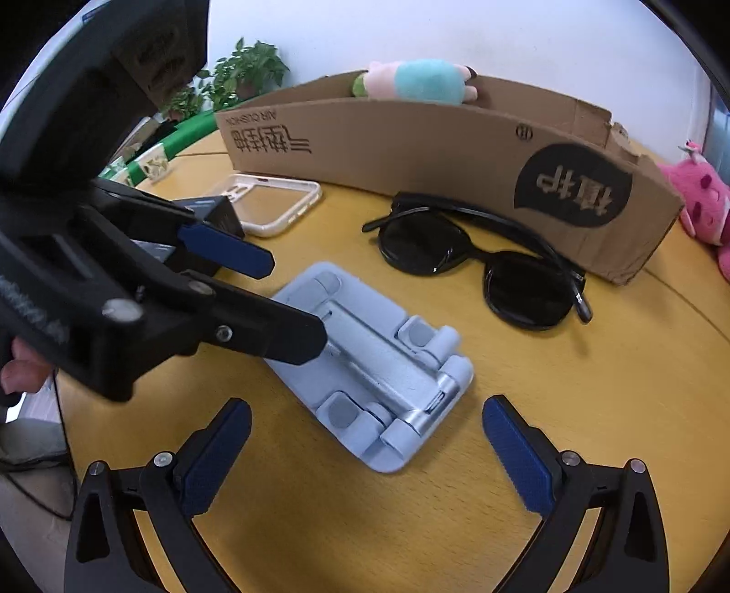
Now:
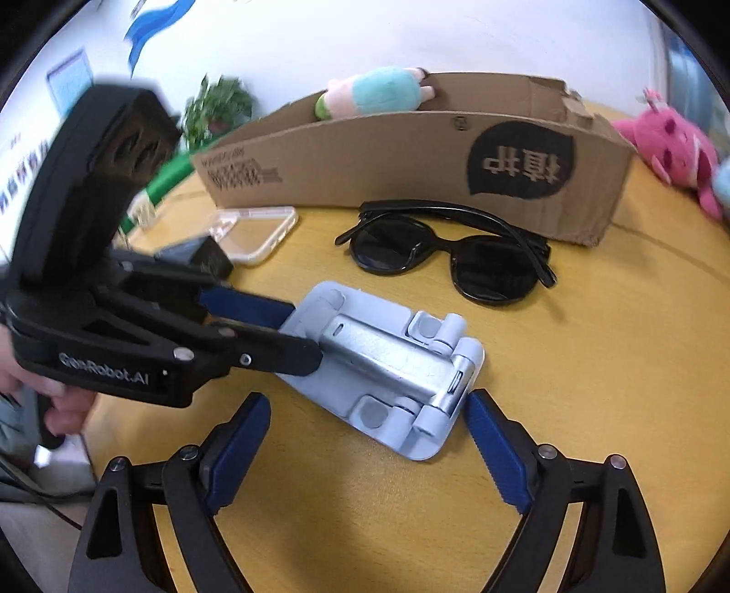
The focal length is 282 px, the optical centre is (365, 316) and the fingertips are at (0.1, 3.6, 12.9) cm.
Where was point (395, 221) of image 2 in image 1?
[431, 219]
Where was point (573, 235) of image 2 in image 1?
[606, 271]
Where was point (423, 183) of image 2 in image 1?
[467, 185]
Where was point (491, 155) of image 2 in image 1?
[546, 173]
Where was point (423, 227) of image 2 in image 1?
[460, 231]
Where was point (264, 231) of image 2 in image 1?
[283, 202]
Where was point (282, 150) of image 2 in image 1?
[314, 120]
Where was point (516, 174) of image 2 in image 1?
[566, 198]
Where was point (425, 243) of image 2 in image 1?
[460, 248]
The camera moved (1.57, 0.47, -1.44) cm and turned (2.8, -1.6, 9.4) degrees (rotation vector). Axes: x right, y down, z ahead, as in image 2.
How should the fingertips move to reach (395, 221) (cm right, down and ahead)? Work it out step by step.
In image 1: (431, 219)
Lens distortion: small
Corrected for the turn = (431, 219) rotated by (-2.8, 1.6, -9.4) degrees = (423, 224)
Disparity in x = 423 − 395 = 28 px
Pixels from centre = 423 − 365 = 58 px
Depth = (focal length × move right − pixels from centre × move ahead) ÷ disparity = (282 × 1.57 − 58 × (-1.44)) ÷ 28 = (442.74 − (-83.52)) ÷ 28 = 526.26 ÷ 28 = 18.8 cm
Right of the camera ≈ 2.1 cm
Down from the camera ≈ -6.6 cm
Offset = (right, down, depth) − fingertips = (2.1, -6.6, 18.8) − (0.1, 3.6, 12.9) = (2.0, -10.2, 5.9) cm
Between the fingers? no
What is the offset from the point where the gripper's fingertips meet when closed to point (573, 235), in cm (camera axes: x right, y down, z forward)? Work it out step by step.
In image 1: (606, 271)
Lens distortion: too large to triangulate
Estimated depth ≈ 14.2 cm
Right of the camera ≈ 13.7 cm
Down from the camera ≈ -5.4 cm
Offset = (right, down, depth) − fingertips = (13.7, -5.4, 14.2) − (0.1, 3.6, 12.9) = (13.6, -9.0, 1.3) cm
Between the fingers? no
